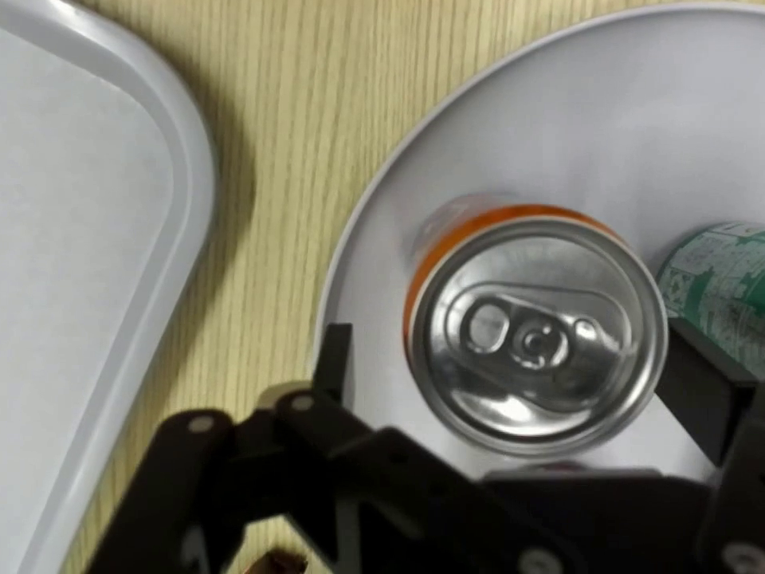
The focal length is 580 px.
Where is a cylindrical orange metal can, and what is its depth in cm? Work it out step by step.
Location: (536, 317)
Opposite edges: (518, 455), (551, 205)
Size in the image = sqrt((551 - 518)^2 + (455 - 205)^2) = 252 px
Real size ≈ 6.1 cm
Distance = focal length * real size / size in the image = 580 * 6.1 / 252 = 14.0 cm
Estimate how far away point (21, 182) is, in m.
0.22
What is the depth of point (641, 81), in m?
0.21
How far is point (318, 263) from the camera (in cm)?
22.9
